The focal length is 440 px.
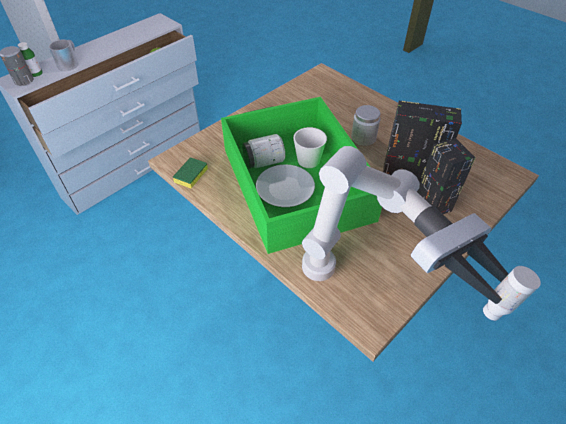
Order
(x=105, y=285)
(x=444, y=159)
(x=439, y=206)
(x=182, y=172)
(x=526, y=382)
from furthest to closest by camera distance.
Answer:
(x=105, y=285) > (x=526, y=382) > (x=182, y=172) > (x=439, y=206) > (x=444, y=159)

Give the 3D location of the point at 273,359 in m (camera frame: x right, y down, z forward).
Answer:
(-0.034, 0.528, 1.589)

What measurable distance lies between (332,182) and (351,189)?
1.484 ft

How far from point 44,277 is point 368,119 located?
144.1 centimetres

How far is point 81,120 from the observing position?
1.71 meters

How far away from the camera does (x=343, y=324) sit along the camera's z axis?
3.138 feet

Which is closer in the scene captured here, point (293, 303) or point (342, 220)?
point (342, 220)

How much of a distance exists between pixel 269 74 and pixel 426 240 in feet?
7.39

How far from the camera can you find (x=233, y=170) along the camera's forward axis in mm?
1257

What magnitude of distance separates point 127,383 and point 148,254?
54.3 centimetres

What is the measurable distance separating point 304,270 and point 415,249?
0.32 m

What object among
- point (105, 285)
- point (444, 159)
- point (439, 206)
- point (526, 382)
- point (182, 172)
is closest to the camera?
point (444, 159)

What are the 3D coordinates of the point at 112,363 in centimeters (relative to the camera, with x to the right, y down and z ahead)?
(-60.5, 54.0, 157.9)

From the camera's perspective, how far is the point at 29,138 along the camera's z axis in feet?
5.86

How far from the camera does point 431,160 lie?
1.08m

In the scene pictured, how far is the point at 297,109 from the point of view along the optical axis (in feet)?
4.24

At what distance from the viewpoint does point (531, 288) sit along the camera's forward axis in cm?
68.2

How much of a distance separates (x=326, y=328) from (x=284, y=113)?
0.83 meters

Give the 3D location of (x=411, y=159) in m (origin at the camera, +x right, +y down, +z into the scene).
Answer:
(0.339, -0.139, 1.170)

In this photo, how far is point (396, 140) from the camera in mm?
1136

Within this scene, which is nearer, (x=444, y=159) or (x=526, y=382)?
(x=444, y=159)

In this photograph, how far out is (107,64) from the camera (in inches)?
71.42

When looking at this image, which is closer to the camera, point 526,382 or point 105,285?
point 526,382
